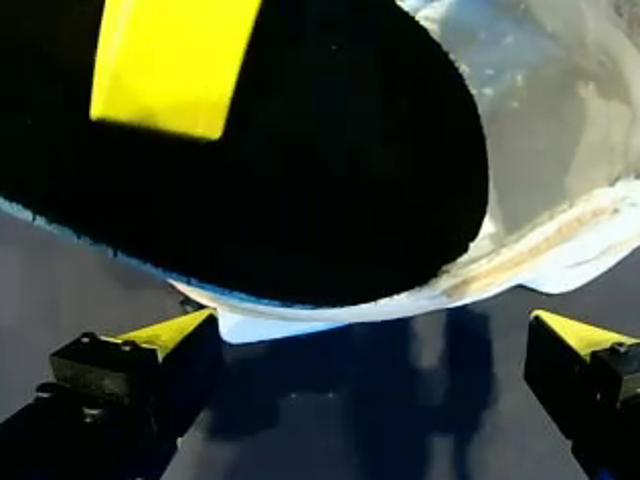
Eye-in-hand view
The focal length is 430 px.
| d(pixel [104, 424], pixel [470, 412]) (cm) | 16.3 |
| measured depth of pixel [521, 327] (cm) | 18.6 |
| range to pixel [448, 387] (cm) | 18.3 |
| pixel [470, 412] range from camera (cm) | 18.0 |
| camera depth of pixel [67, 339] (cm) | 19.2 |
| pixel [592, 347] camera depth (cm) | 7.6 |
